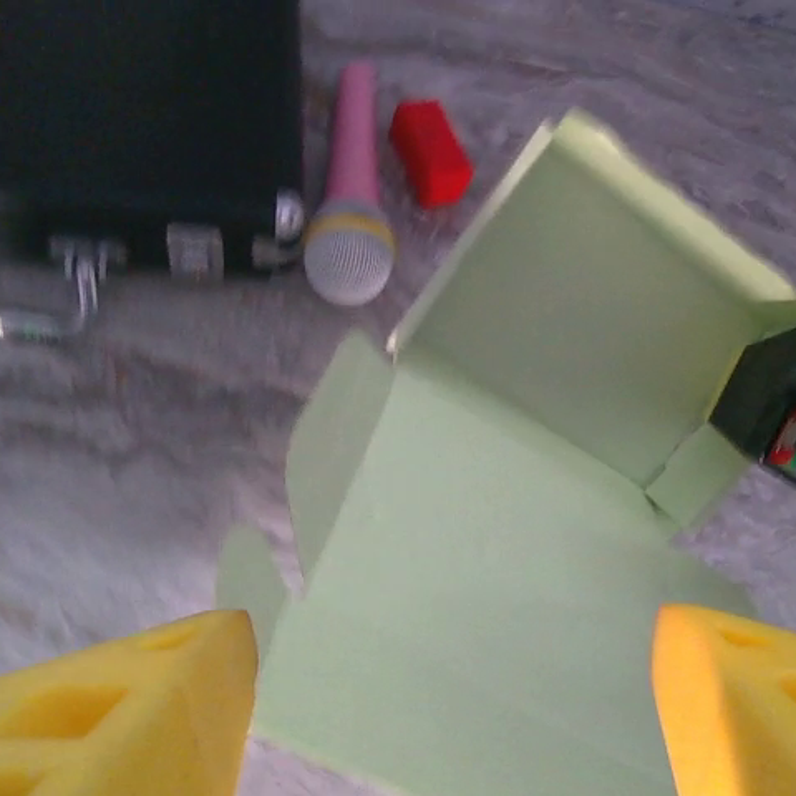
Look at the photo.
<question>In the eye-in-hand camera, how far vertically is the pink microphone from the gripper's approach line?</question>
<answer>up 0.9 in</answer>
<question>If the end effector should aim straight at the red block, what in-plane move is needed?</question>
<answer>left 0.5 in and up 1.4 in</answer>
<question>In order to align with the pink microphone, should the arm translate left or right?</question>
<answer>left</answer>
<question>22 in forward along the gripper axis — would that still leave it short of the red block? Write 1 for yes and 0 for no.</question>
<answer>0</answer>
